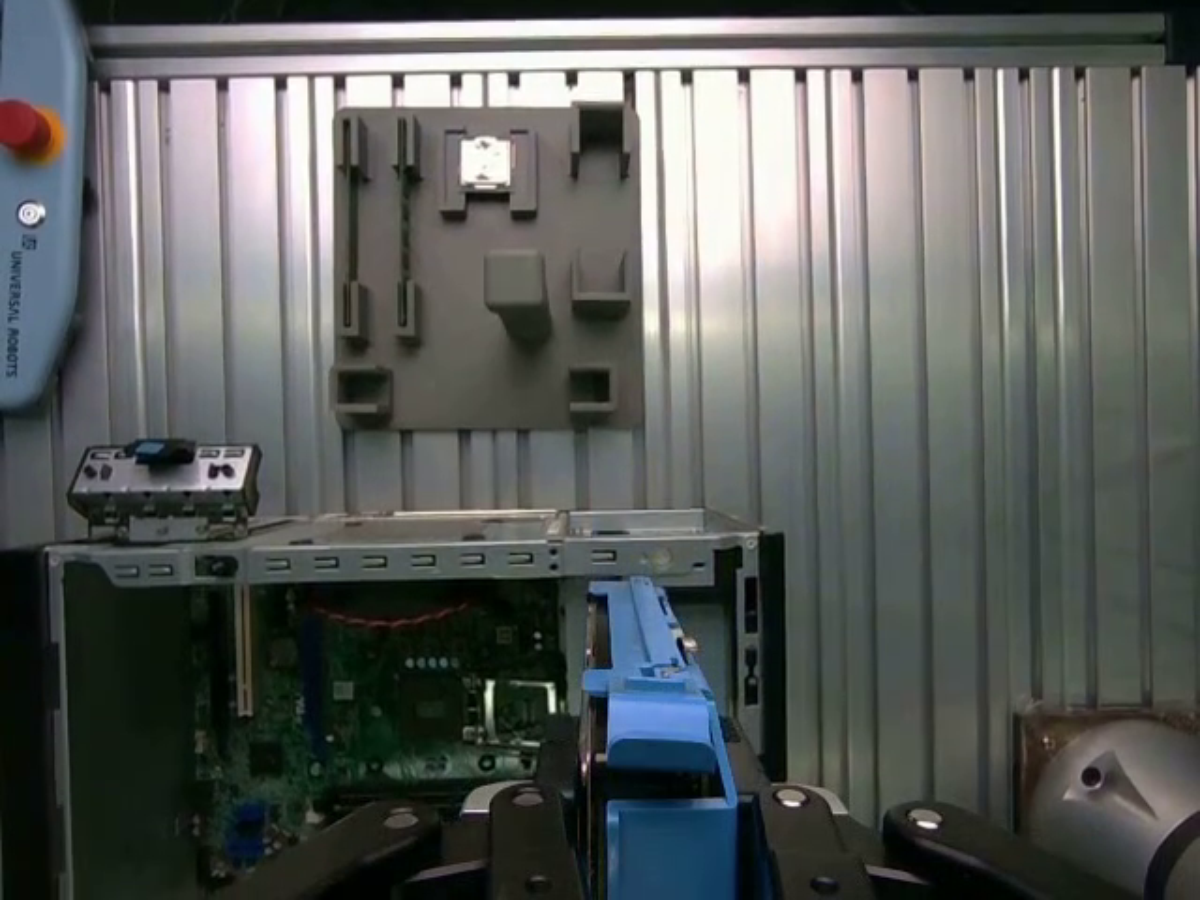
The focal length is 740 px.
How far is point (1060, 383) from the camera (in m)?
0.517
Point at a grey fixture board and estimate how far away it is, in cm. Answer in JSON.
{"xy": [488, 261], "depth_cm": 36.3}
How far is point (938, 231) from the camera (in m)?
0.514
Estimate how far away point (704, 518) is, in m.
0.498
